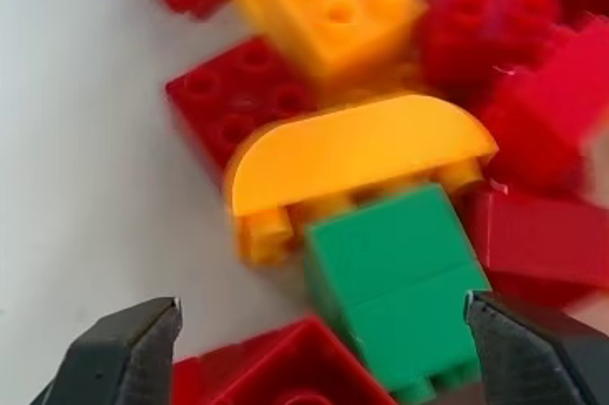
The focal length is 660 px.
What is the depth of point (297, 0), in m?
0.156
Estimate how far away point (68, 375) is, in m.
0.074
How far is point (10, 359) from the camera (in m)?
0.151
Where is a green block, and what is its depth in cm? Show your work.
Pixel: (394, 269)
Edges: (361, 209), (444, 384)
Size in the image = √((444 - 361)² + (384 - 209)²) = 194 px
Real size ≈ 3.9 cm
Depth = focal length · real size / size in the image = 660 · 3.9 / 194 = 13.3 cm
